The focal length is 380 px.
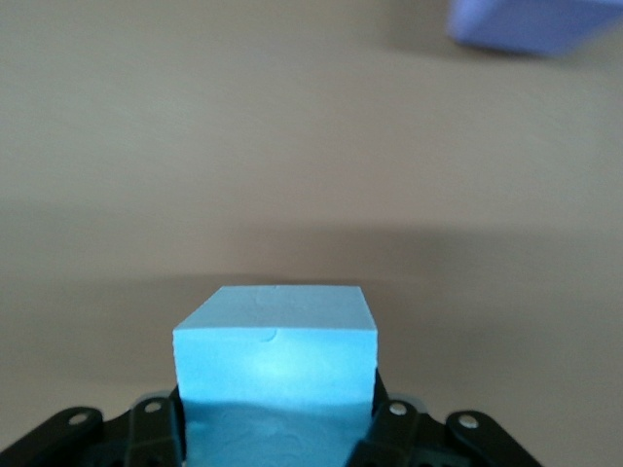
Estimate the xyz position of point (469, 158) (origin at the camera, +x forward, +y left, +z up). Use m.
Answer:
(0.208, -0.086, 0.043)

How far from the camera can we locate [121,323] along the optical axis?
8.53 inches

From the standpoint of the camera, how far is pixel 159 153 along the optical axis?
0.669 feet

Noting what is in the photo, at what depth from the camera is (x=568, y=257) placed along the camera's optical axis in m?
0.22

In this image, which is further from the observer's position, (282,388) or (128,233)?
(128,233)

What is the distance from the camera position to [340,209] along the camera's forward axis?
210 mm

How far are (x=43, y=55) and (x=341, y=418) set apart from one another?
0.23 metres

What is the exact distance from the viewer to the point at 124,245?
210 millimetres

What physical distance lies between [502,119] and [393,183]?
0.227 feet

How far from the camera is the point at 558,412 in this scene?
0.757 feet

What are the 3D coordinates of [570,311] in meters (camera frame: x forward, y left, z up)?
(0.222, -0.153, -0.046)

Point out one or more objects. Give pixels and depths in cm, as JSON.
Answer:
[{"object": "purple block", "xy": [526, 23], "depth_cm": 17.1}, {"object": "blue block", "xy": [274, 341], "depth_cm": 11.2}]

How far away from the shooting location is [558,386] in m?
0.23

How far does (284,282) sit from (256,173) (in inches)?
2.49

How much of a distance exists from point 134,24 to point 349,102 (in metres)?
0.12

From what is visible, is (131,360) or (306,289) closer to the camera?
(306,289)

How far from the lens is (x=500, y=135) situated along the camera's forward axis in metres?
0.21

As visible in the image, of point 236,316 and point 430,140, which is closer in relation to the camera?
point 236,316
